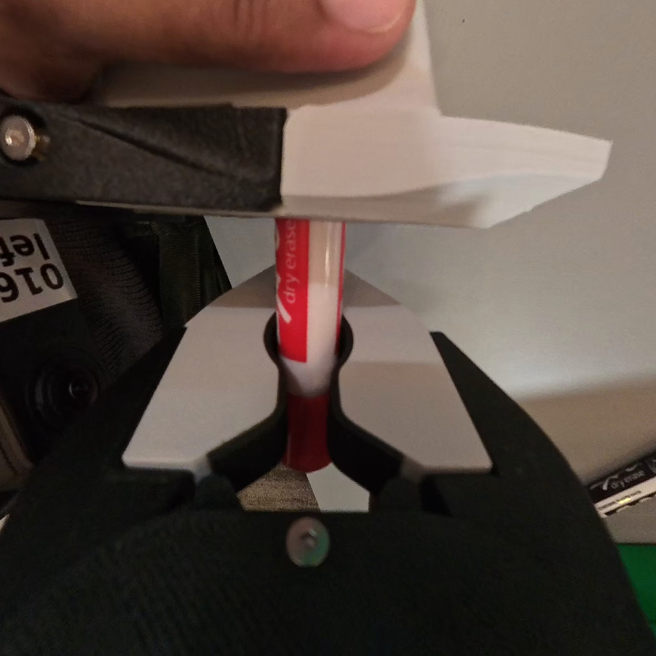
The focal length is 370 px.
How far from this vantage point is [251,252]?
0.239 m

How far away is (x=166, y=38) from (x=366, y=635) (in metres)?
0.082

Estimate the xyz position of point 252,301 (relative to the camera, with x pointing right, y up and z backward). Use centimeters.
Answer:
(-2.2, 0.8, -10.5)

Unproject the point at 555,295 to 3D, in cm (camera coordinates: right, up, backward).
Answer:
(12.7, 2.1, -21.2)

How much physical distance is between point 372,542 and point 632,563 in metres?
0.322

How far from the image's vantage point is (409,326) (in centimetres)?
10.0

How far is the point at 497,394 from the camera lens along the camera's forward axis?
83 millimetres

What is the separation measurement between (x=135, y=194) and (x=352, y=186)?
33 millimetres

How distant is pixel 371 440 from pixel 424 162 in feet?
0.163

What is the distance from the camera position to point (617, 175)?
176 mm

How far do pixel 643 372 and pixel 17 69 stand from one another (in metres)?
0.295

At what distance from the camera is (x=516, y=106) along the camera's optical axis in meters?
0.170

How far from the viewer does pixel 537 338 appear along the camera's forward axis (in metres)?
0.227

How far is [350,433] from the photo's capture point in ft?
0.243

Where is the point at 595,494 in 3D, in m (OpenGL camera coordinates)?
(0.172, -0.105, -0.260)

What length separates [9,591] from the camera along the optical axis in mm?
50

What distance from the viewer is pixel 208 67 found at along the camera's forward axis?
55mm

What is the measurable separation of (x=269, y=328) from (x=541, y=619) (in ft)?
0.237
